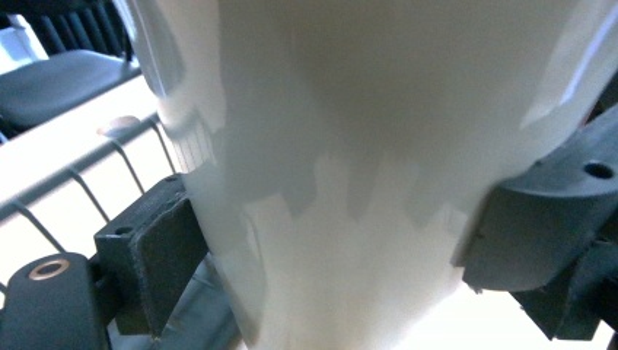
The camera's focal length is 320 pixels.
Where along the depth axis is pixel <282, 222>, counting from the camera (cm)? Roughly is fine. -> 6cm, roughly.
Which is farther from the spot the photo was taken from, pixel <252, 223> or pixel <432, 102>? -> Pixel <252, 223>, I'd say.
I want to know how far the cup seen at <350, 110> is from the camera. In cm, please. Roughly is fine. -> Around 4cm.
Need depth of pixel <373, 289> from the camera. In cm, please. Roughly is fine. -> Depth: 7cm.
